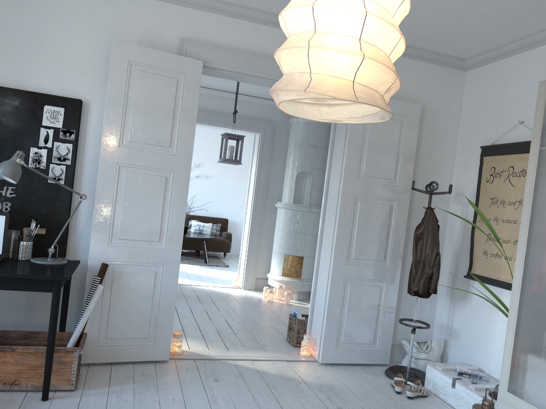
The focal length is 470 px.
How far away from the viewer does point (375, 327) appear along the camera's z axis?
4157 millimetres

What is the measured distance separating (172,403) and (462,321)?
252cm

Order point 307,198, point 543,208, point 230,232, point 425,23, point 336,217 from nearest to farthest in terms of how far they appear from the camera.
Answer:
point 425,23
point 336,217
point 543,208
point 307,198
point 230,232

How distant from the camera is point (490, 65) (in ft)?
13.3

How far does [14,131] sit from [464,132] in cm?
369

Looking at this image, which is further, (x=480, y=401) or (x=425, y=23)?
(x=425, y=23)

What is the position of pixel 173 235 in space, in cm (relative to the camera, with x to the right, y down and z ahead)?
(-76, 17, 362)

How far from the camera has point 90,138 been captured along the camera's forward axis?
3.49m

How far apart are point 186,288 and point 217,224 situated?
13.2ft

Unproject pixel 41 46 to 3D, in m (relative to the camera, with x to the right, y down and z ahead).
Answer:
(-1.65, -1.19, 3.36)

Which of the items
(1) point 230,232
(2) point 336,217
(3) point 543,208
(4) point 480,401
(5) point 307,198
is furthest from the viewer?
(1) point 230,232

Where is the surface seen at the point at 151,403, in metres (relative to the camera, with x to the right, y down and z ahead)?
(-0.76, 1.19, 2.95)

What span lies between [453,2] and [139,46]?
220 cm

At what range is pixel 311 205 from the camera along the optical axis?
6638 millimetres

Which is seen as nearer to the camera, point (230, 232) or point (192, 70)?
point (192, 70)

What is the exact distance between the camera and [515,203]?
11.8 ft

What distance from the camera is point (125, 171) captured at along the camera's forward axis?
3.44m

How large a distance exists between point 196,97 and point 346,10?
268 cm

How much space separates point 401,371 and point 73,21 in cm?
378

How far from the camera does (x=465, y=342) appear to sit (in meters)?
4.01

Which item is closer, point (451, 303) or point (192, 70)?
point (192, 70)

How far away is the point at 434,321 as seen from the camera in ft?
14.5

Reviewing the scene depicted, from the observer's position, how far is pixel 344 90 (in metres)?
1.10
